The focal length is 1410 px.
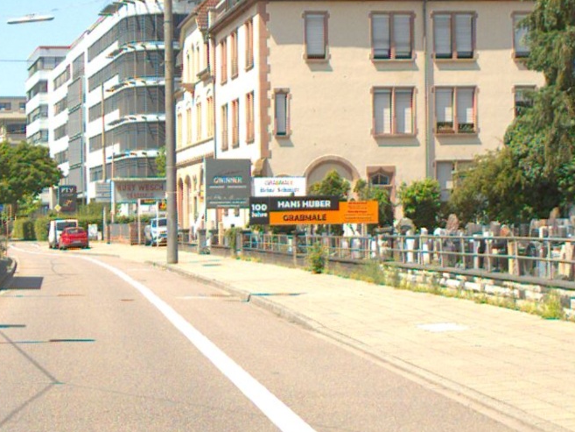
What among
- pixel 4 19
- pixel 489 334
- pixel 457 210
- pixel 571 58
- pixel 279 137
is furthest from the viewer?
pixel 279 137

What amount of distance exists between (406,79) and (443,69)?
6.04 feet

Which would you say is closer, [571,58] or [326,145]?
[571,58]

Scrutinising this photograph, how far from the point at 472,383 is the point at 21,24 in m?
40.0

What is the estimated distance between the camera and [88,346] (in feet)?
57.5

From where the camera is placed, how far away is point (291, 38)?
216ft

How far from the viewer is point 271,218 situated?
173 ft

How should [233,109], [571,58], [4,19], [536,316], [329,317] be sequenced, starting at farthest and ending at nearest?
[233,109]
[4,19]
[571,58]
[329,317]
[536,316]

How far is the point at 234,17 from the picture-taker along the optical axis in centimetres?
7038

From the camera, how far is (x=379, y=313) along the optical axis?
22.3 m

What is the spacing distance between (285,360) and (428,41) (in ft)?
173

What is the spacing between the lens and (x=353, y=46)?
218ft

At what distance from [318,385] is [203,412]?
245 cm

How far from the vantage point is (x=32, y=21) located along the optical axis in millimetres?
50977

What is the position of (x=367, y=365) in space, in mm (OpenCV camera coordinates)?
(842, 1536, 15407)

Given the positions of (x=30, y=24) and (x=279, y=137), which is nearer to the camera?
(x=30, y=24)

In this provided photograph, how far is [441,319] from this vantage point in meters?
20.9

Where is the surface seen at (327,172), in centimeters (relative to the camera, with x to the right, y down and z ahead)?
(148, -159, 5397)

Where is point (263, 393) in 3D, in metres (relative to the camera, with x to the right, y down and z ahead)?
(-0.21, 1.50, 12.66)

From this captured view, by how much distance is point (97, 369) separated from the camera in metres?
14.6

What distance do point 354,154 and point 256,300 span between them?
128ft

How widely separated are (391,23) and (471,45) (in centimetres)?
396

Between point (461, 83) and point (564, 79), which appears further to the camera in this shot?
point (461, 83)
